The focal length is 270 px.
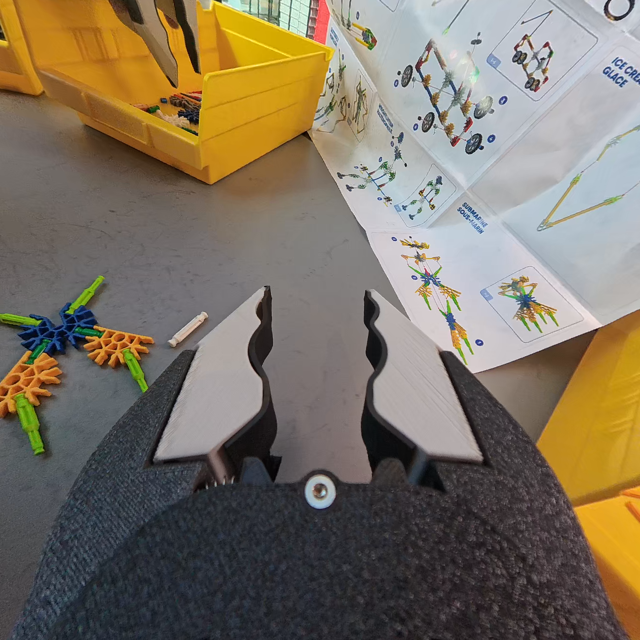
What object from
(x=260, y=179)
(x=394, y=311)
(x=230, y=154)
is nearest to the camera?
(x=394, y=311)

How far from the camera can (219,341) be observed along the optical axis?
9.6 centimetres

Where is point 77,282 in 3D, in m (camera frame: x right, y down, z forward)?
(-0.182, -0.028, 0.202)

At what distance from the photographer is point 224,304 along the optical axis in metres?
0.218

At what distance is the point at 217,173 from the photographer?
0.994 ft

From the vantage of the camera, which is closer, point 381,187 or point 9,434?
point 9,434

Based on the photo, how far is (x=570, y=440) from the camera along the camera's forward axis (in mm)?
165

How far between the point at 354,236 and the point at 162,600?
30.7 centimetres

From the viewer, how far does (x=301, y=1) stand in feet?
12.622

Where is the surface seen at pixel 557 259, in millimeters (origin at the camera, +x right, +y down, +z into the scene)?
(219, -56, 248)

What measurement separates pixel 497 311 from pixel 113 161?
0.431 metres

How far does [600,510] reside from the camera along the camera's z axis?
15.0 centimetres

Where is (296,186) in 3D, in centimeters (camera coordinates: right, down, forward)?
(-3.0, -17.3, 34.6)

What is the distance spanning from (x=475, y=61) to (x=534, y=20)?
0.046 metres

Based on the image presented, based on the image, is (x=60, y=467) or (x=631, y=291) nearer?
(x=60, y=467)

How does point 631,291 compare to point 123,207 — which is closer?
point 631,291

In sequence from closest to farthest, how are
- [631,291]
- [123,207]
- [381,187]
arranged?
[631,291] < [123,207] < [381,187]

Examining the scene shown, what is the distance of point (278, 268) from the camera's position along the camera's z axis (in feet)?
0.833

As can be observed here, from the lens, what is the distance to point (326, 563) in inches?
1.69

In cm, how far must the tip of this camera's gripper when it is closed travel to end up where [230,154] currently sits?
25.4

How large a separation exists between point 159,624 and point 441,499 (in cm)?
4.8

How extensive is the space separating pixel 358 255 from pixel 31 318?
26.5 cm

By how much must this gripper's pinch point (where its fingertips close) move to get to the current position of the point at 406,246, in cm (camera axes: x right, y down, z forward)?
(10.2, -7.2, 16.3)

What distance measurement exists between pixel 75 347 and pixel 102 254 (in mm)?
91

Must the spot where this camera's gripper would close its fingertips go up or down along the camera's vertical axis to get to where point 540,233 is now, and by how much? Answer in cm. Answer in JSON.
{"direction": "up", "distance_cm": 6.9}

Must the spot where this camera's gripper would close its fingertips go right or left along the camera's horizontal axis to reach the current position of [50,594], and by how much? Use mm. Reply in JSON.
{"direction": "left", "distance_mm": 43}

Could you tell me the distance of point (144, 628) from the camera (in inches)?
1.46
